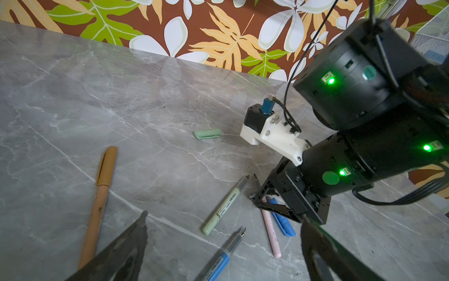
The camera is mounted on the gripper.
[request] If someone who confuses left with right were asked to point at the object on the right here, which would they point at, the pink pen at <267, 218> or the brown pen at <108, 160>?
[reply] the brown pen
[request] For someone facing the camera, would it be right to tell them the brown pen at <108, 160> is on their left compared to the pink pen at <267, 218>?
[reply] no
